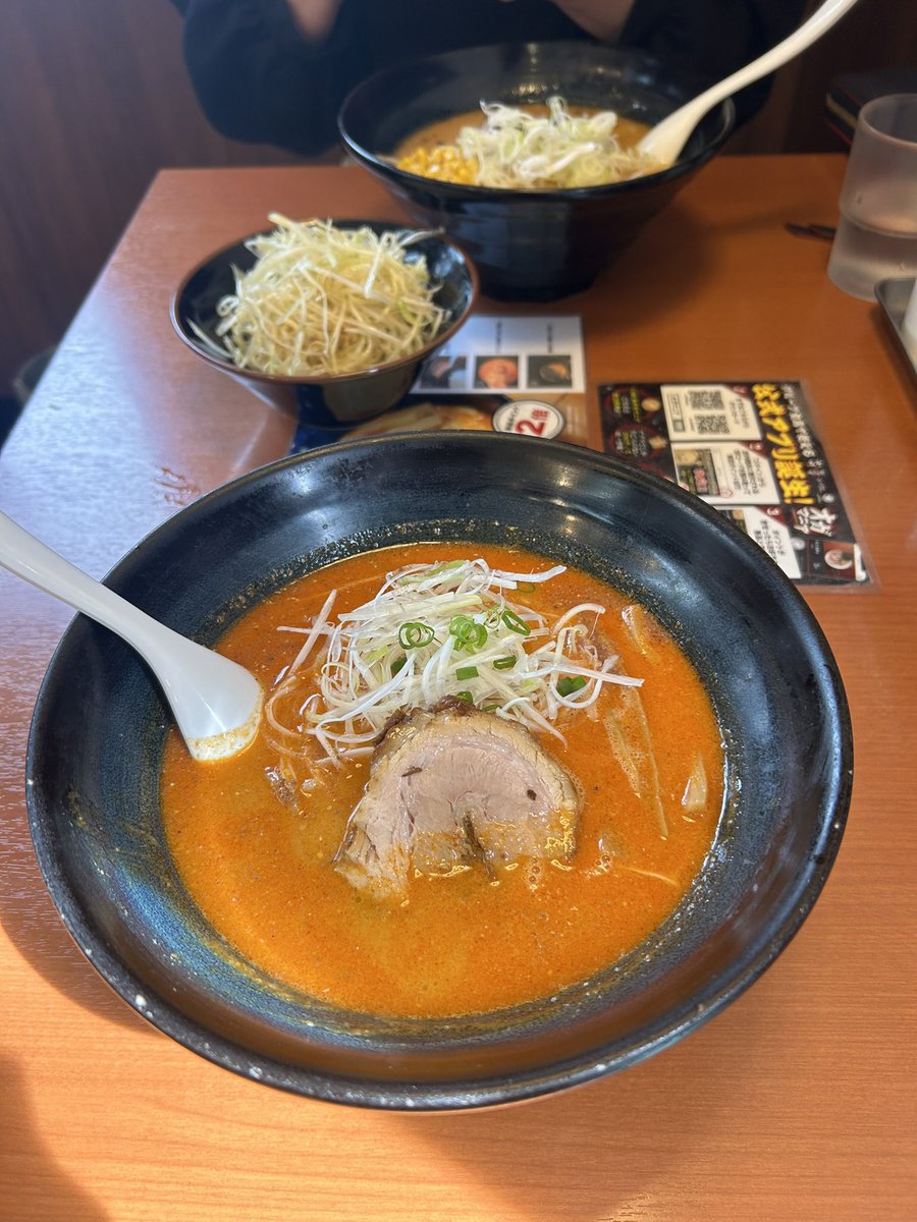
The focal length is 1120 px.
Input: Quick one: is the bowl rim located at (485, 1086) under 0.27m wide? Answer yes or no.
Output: yes
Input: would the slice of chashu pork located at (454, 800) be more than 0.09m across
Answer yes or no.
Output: no
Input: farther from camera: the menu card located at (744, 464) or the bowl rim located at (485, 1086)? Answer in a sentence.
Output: The menu card is deeper.
